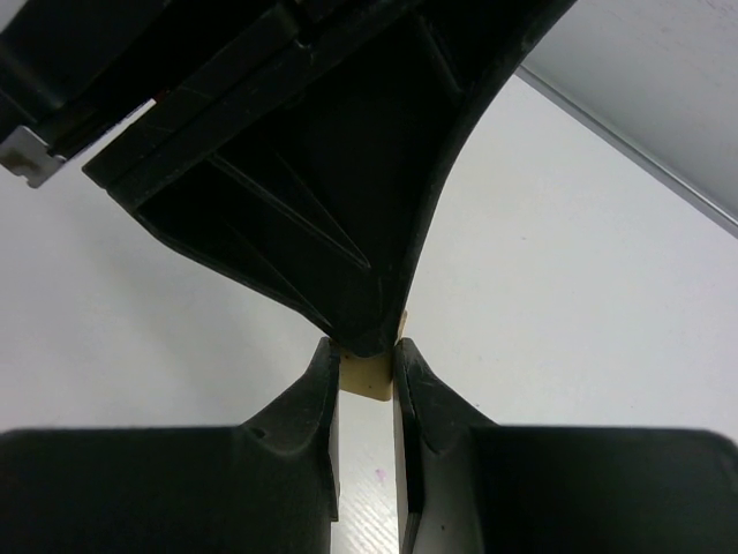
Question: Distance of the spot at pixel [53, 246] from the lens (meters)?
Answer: 0.372 meters.

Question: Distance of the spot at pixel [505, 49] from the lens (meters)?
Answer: 0.066 meters.

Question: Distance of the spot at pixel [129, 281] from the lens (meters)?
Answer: 0.366 meters.

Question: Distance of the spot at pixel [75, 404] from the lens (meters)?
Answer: 0.319 meters.

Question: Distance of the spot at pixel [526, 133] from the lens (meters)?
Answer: 0.502 meters.

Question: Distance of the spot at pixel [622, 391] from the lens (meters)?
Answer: 0.375 meters.

